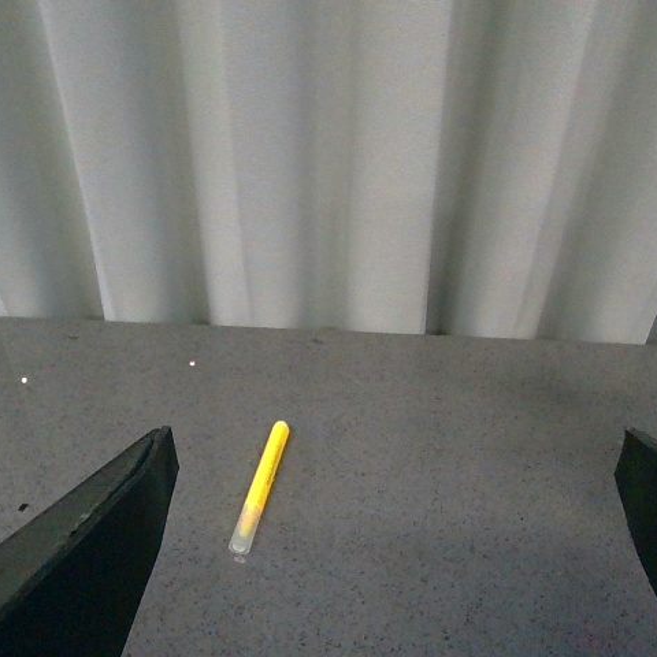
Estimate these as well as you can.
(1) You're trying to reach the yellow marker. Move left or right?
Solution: Relative to the end effector, the yellow marker falls on the left.
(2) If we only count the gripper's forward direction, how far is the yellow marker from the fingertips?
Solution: Projected onto the approach axis, the distance from the fingertips to the yellow marker comes to 20.3 cm.
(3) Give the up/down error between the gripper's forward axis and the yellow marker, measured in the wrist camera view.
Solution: To line the gripper up with the yellow marker in its own frame, it must move 25.6 cm down.
